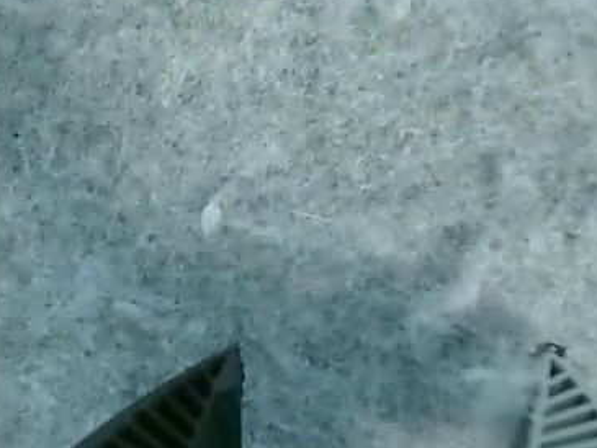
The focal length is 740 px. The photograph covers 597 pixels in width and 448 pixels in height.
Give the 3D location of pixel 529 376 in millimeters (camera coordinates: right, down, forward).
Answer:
(41, 27, 132)

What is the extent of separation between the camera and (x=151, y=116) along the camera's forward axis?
15.4 centimetres

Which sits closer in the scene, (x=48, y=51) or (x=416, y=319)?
(x=416, y=319)

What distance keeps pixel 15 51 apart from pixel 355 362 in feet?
0.327

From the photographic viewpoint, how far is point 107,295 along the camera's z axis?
0.149m

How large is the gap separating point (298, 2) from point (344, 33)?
0.012m

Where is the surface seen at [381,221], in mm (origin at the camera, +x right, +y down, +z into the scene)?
(16, 0, 141)

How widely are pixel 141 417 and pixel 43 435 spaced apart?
2.03 inches

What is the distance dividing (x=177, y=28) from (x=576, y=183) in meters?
0.085

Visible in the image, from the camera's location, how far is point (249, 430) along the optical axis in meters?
0.139

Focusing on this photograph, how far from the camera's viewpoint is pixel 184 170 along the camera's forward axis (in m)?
0.150

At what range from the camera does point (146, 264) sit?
14.9 cm

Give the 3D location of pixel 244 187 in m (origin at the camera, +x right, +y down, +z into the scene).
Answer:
(-0.011, -0.007, 0.147)

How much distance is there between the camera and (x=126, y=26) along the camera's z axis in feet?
0.518

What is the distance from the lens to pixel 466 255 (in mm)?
137

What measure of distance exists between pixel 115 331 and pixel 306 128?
0.056 metres

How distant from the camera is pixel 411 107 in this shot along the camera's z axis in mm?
144

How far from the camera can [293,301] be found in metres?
0.142

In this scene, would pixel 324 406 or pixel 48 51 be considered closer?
pixel 324 406

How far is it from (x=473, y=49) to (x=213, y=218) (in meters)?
0.060
